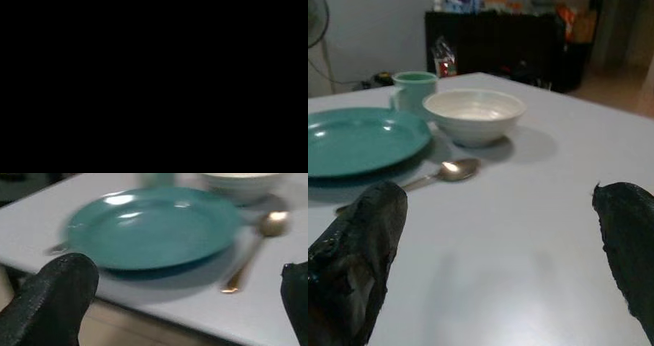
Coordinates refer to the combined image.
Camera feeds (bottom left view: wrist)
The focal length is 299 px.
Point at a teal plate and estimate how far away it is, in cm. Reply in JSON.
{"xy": [151, 227], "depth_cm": 43.5}
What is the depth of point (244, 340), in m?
0.264
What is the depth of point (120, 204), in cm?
47.2
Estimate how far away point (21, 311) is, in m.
0.066
